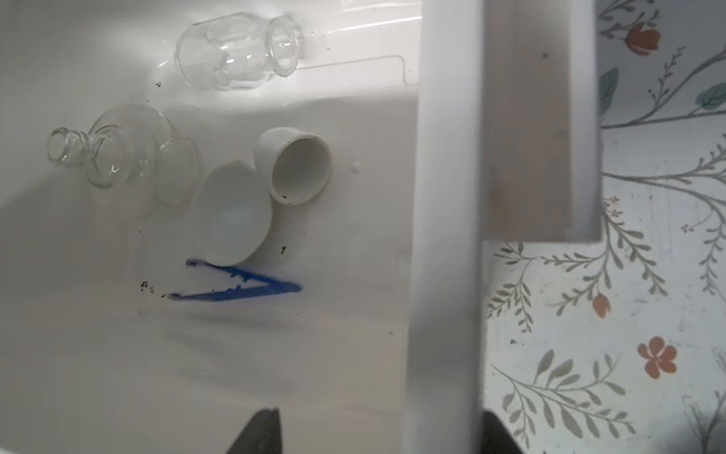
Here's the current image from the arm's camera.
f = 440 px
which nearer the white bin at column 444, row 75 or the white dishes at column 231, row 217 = white bin
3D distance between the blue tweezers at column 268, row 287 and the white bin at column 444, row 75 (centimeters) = 24.3
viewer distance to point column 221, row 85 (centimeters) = 31.0
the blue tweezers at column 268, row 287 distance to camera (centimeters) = 30.3
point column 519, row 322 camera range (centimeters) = 23.7
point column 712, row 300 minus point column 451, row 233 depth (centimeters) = 12.1
